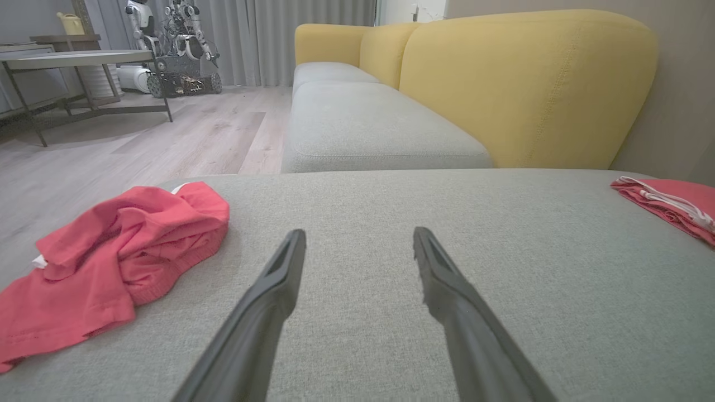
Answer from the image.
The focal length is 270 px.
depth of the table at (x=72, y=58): 139.9 cm
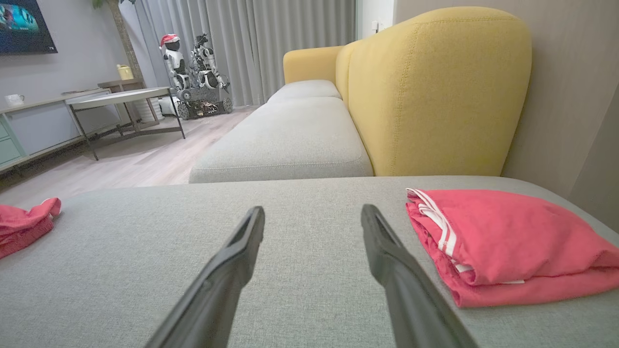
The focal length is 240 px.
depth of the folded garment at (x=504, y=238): 25.7 cm
